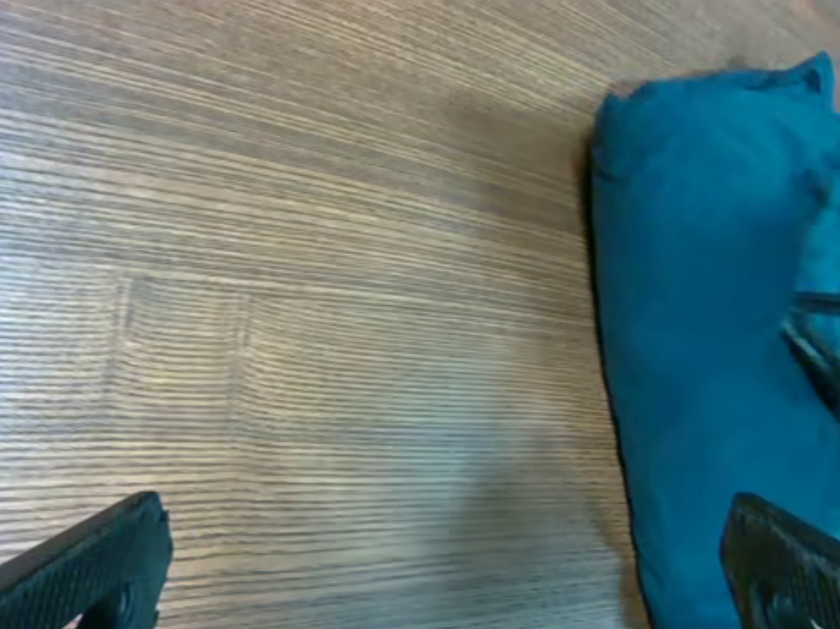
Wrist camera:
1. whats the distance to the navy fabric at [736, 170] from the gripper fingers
roughly 223 mm
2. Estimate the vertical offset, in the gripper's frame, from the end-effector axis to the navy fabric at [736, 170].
up by 21 mm
